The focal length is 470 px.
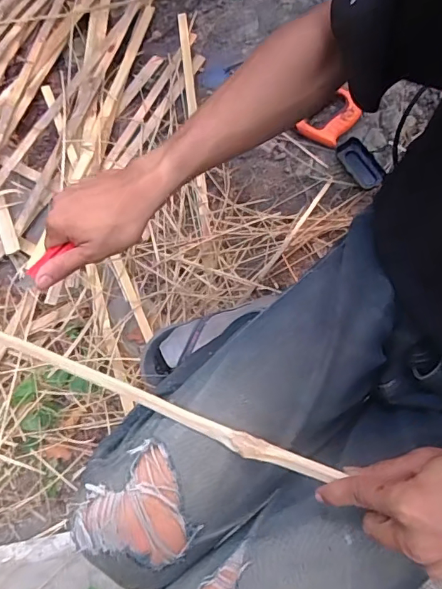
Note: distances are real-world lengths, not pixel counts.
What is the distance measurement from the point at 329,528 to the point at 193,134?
370 mm

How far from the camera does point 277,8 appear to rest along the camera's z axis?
0.941m

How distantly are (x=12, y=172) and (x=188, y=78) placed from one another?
380 mm

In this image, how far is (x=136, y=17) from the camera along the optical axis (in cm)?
95.7

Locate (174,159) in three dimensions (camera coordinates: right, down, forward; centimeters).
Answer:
(-4.3, -13.1, 45.6)

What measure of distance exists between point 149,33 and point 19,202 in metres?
0.443

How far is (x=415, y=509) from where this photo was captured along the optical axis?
29.3 cm

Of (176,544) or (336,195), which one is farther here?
(336,195)

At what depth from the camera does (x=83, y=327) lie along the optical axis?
86.9 centimetres

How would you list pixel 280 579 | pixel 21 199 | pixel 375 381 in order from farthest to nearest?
pixel 21 199, pixel 375 381, pixel 280 579

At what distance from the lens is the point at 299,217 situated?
86.0 centimetres

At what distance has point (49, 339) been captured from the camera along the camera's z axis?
0.888 m

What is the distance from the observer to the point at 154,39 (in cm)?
97.6

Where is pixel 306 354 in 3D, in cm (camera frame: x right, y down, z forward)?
(7.9, 5.5, 43.0)

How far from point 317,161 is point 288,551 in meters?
0.689

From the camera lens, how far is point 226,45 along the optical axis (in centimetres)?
94.1

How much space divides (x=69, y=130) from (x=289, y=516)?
0.780 metres

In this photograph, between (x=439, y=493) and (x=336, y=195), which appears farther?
(x=336, y=195)

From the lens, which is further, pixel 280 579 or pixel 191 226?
pixel 191 226

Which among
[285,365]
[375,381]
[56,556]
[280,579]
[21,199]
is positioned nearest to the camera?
[280,579]

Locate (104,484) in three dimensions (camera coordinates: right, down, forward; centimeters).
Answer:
(-9.5, 15.6, 39.9)

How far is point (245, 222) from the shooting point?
0.864m

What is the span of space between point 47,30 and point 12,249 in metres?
0.462
